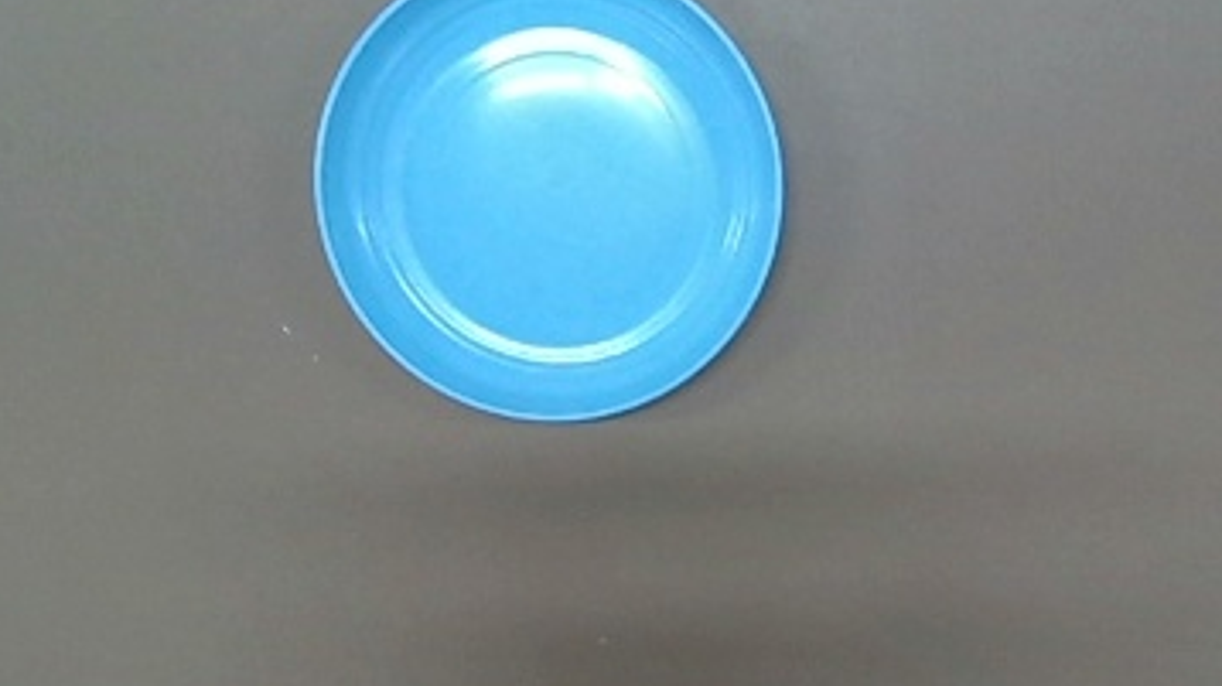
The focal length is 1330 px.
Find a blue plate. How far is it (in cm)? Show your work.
Pixel: (551, 182)
Opposite edges: (315, 186), (783, 186)
Size in the image = 783 - 315 = 468 px
Physical size ≈ 19.9 cm
Depth = focal length · physical size / size in the image = 1330 · 19.9 / 468 = 56.6 cm
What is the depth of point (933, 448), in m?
0.602
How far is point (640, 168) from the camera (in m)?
0.572
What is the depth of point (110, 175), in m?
0.580
